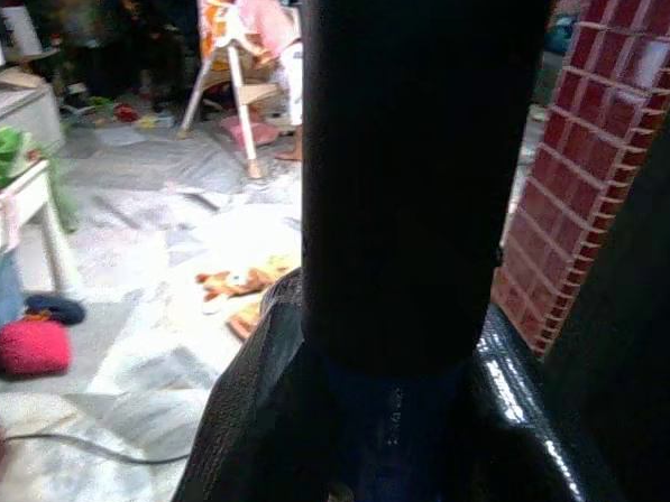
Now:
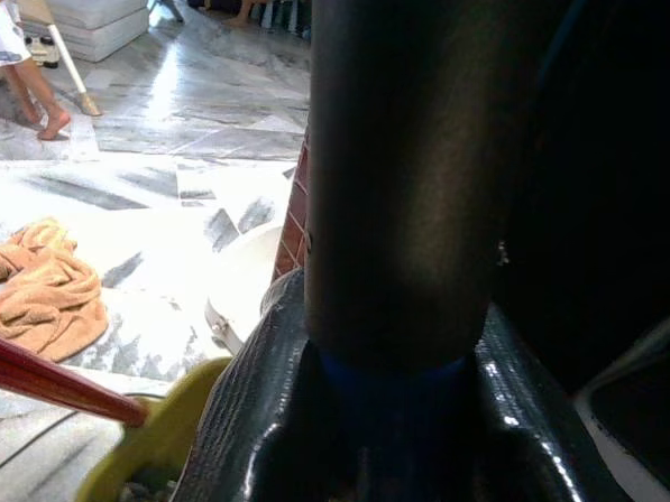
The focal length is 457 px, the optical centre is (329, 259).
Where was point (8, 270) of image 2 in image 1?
[262, 283]
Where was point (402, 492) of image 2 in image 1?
on the gripper
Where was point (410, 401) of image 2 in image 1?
on the gripper
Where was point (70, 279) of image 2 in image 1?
hidden
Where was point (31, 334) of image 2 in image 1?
hidden
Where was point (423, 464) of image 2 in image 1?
on the gripper
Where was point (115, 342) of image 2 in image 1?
hidden
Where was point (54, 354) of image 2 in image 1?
hidden
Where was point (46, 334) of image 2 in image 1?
hidden
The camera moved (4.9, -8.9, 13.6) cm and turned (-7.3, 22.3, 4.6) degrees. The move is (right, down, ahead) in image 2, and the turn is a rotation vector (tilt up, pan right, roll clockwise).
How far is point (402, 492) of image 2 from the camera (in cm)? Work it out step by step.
Match in image 1: it moves with the camera, so can't triangulate
Estimated depth ≈ 6.9 cm
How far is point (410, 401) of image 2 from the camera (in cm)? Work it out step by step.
Match in image 1: it moves with the camera, so can't triangulate
Estimated depth ≈ 6.1 cm
